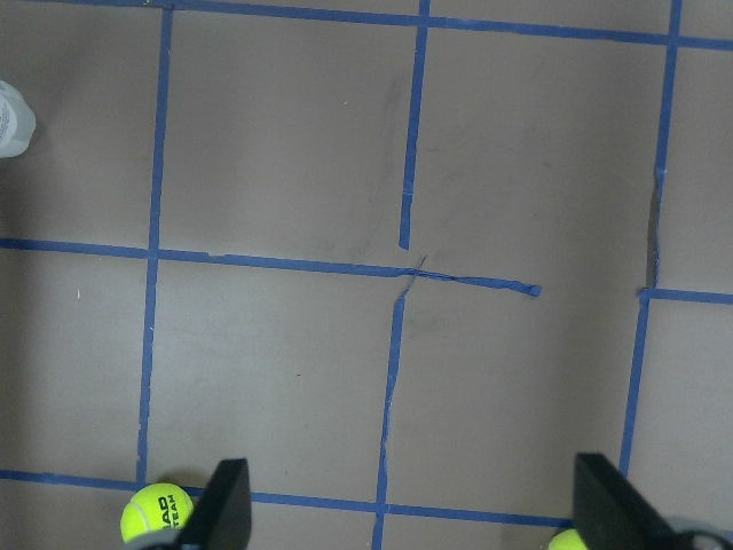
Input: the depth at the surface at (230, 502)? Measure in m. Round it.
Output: approx. 0.13 m
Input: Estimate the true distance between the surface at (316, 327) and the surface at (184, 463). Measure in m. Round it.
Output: approx. 0.19 m
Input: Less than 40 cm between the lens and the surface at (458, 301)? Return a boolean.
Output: false
